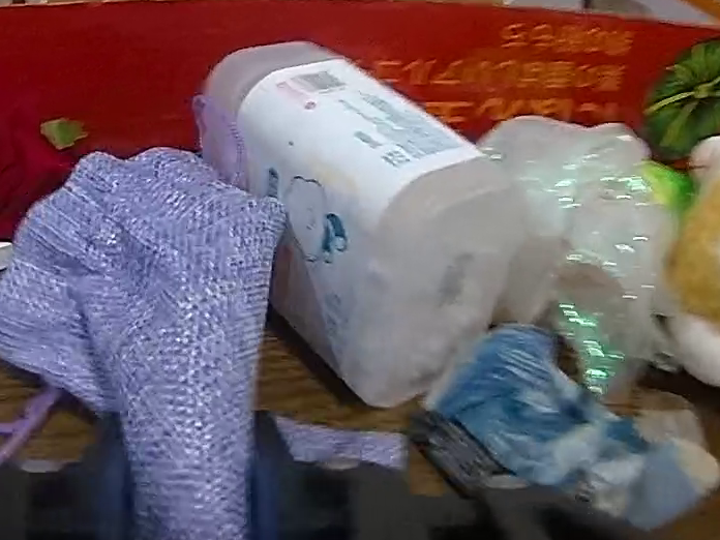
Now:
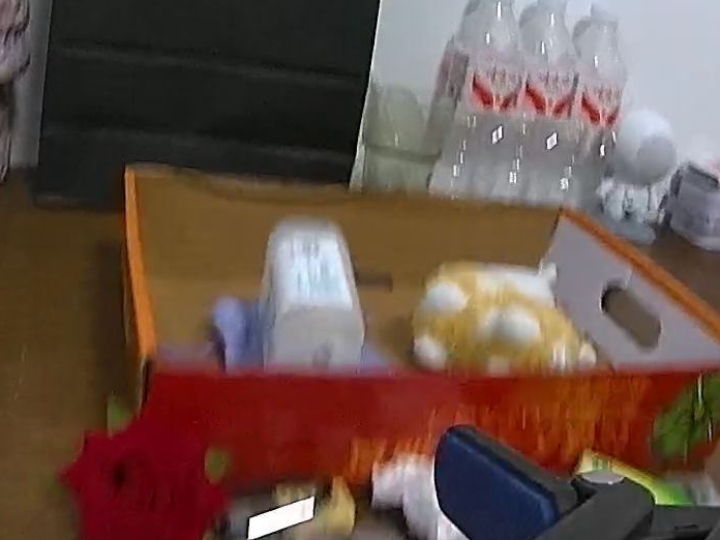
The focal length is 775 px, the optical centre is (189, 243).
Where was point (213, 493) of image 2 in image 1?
[60, 163]
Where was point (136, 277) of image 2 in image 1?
out of view
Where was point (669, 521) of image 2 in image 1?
on the gripper
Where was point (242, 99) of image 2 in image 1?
out of view
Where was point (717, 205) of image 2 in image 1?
out of view
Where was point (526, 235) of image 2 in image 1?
out of view
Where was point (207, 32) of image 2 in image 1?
out of view
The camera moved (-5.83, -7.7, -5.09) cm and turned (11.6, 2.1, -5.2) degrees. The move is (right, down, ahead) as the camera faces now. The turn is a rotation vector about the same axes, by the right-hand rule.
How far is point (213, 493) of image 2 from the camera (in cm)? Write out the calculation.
Same point in image 1: (60, 163)
Lens distortion: too large to triangulate
Estimated depth ≈ 28.1 cm
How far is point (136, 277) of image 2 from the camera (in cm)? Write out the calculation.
Same point in image 1: out of view, so can't triangulate
Estimated depth ≈ 34.6 cm
